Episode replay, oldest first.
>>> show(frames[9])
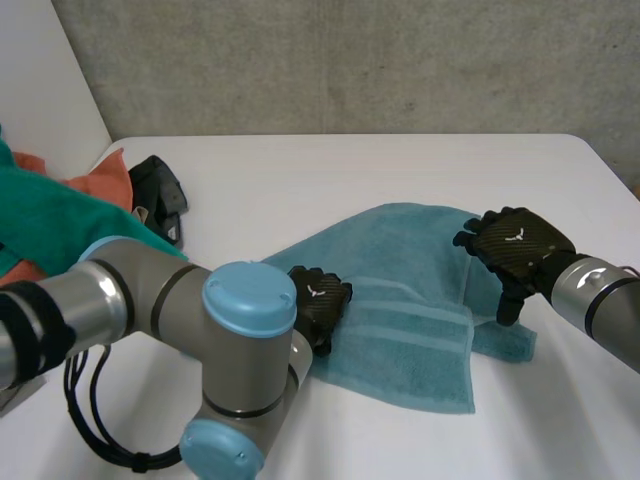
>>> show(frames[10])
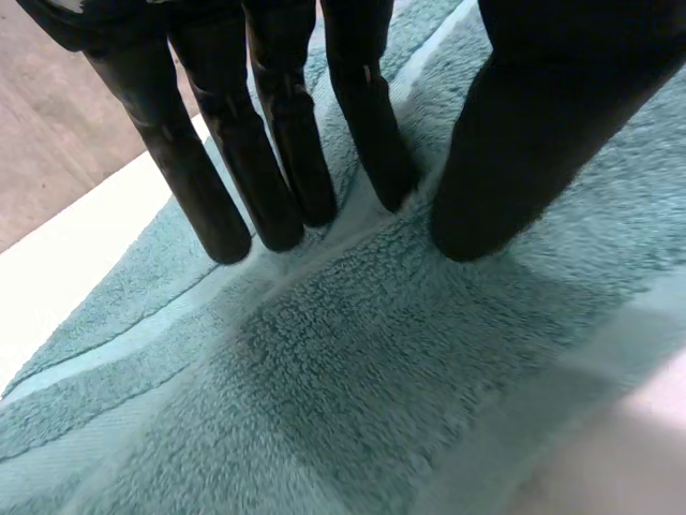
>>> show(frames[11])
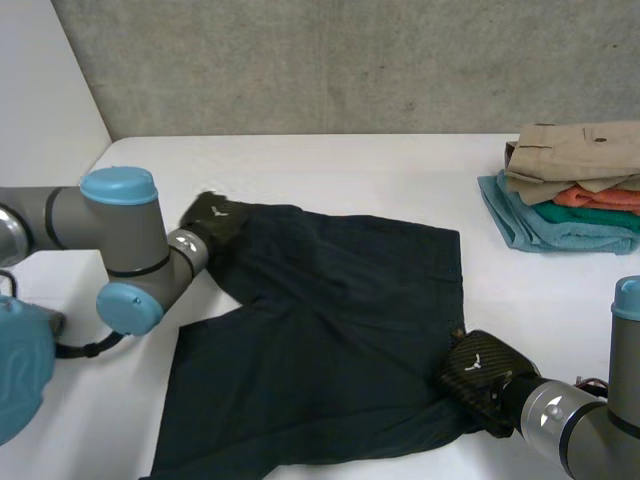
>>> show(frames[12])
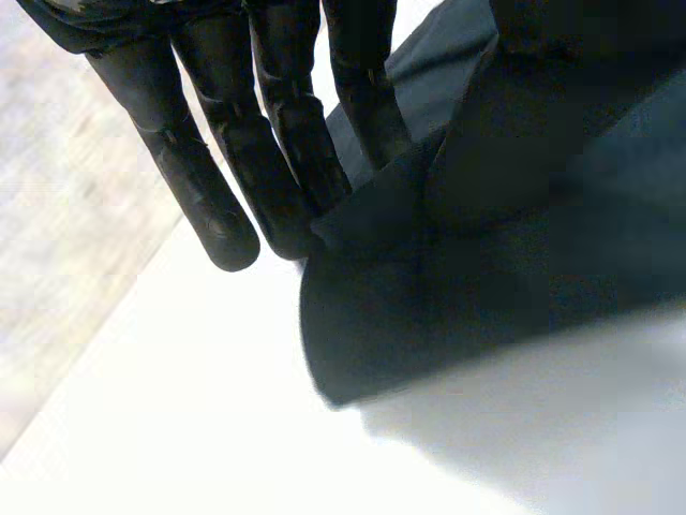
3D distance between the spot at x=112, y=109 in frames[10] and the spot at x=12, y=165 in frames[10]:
14.7 cm
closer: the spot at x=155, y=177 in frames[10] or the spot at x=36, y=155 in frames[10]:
the spot at x=155, y=177 in frames[10]
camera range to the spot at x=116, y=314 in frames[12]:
48.8 cm
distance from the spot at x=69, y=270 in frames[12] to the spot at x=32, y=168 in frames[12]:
11.6 cm
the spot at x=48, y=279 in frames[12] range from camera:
46.8 cm
